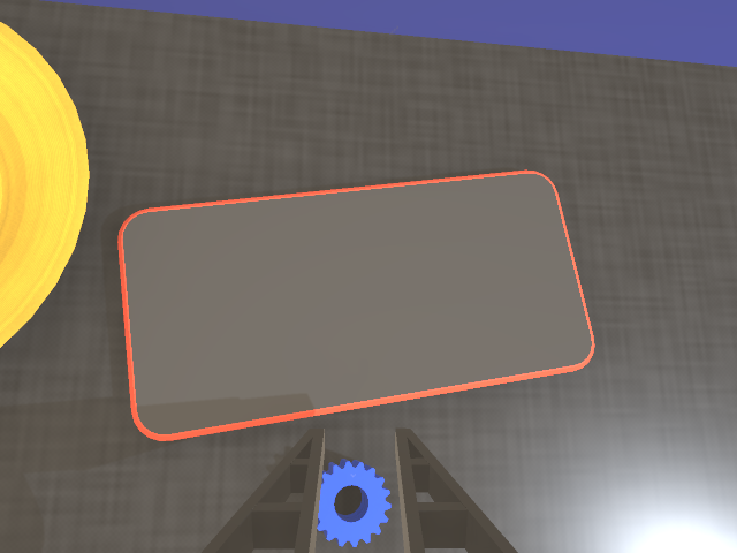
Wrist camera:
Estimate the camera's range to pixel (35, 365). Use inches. Approximately 7.5 in
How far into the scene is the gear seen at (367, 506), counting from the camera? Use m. Approximately 0.182 m
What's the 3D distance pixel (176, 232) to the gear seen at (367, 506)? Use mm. Approximately 109 mm
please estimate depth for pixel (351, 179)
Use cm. Approximately 22.3 cm
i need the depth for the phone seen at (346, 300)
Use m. Approximately 0.203 m
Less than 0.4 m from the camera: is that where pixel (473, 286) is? Yes
